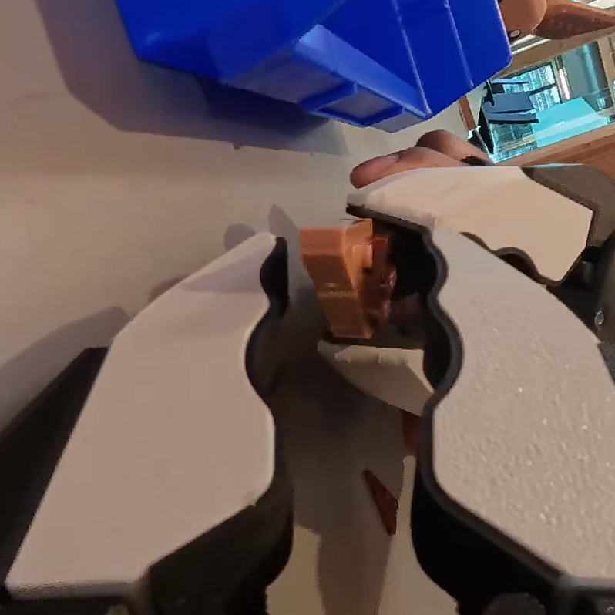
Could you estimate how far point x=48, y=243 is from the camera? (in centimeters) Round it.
14

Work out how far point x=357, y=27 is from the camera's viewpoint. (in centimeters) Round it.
34

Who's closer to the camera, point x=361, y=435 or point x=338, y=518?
point x=338, y=518

